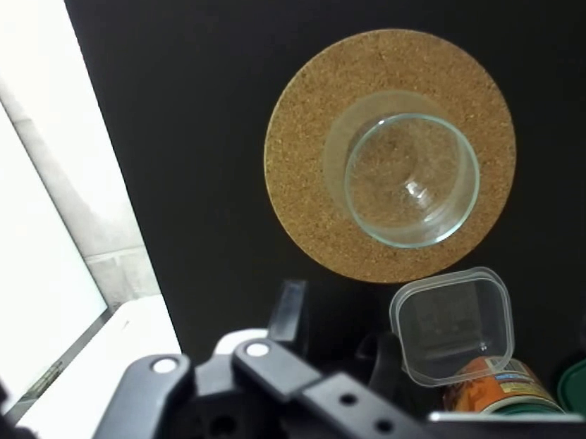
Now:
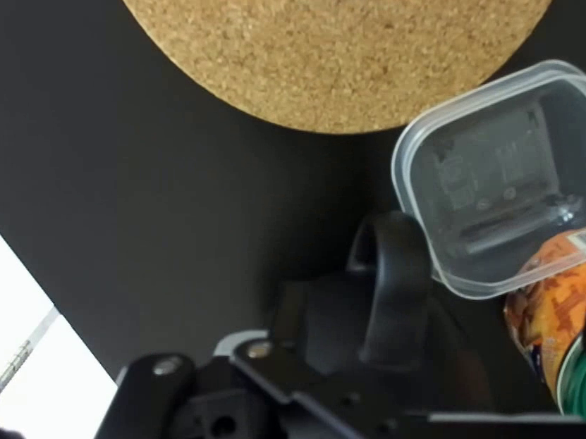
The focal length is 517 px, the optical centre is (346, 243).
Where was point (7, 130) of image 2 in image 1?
[188, 249]
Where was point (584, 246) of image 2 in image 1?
[492, 366]
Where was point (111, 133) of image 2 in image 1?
[242, 259]
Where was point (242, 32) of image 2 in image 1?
[326, 225]
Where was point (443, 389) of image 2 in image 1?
hidden
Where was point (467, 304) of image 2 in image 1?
[419, 389]
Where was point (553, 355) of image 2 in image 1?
hidden
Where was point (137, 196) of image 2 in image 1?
[245, 294]
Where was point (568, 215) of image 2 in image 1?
[484, 347]
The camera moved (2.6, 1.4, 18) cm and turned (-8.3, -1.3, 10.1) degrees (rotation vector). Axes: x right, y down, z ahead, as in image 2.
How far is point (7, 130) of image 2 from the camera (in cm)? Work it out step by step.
Match in image 1: (188, 249)
Lens distortion: small
Corrected for the turn = (188, 249) rotated by (8.3, 1.3, -10.1) degrees = (197, 201)
Disparity in x = 197 - 7 = 190 px
Pixels from centre = 197 - 346 = -149 px
Depth = (focal length * move right - pixels from centre * move ahead) / disparity = (517 * 2.6 - (-149) * 18) / 190 = (1344.2 - (-2682)) / 190 = 4026.2 / 190 = 21.2 cm
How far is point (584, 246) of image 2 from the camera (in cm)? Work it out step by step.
Match in image 1: (492, 366)
Lens distortion: small
Corrected for the turn = (492, 366) rotated by (8.3, 1.3, -10.1) degrees = (514, 262)
Disparity in x = 514 - 584 = -70 px
Pixels from centre = 514 - 346 = 168 px
Depth = (focal length * move right - pixels from centre * move ahead) / disparity = (517 * 2.6 - 168 * 18) / (-70) = (1344.2 - 3024) / (-70) = -1679.8 / (-70) = 24.0 cm
